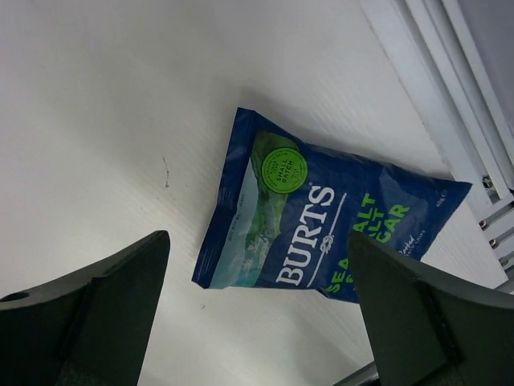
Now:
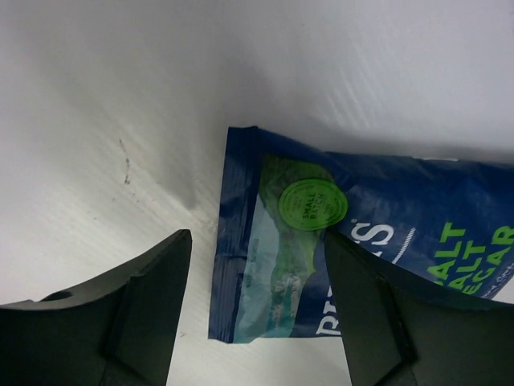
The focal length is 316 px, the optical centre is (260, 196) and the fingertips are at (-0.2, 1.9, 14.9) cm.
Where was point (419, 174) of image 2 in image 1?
[353, 160]
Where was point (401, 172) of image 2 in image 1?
[342, 156]
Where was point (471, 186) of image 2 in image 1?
[383, 173]
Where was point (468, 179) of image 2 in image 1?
[383, 168]
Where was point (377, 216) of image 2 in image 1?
[325, 181]
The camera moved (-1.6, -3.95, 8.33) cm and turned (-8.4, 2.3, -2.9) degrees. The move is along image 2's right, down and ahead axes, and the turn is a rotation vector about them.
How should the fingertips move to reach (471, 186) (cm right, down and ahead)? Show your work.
Match in image 1: (383, 173)
Lens distortion: small
Corrected for the turn = (383, 173) rotated by (8.4, -2.3, 2.9) degrees = (373, 132)
Parallax in x = 373 - 471 = -98 px
Pixels from centre = 373 - 260 = 113 px
Depth = (focal length · move right - pixels from centre · move ahead) / parallax = (316 · (-1.6) - 113 · 8.33) / (-98) = (-505.6 - 941.29) / (-98) = -1446.89 / (-98) = 14.8 cm
Right of the camera = (x - centre x) · depth / focal length = (471 - 260) · 14.8 / 316 = 9.9 cm
Down from the camera = (y - centre y) · depth / focal length = (186 - 196) · 14.8 / 316 = -0.5 cm
Offset = (right, down, depth) - fingertips = (9.9, -0.5, 14.8) - (-0.2, 1.9, 14.9) = (10.1, -2.4, -0.1) cm
Between the fingers? no
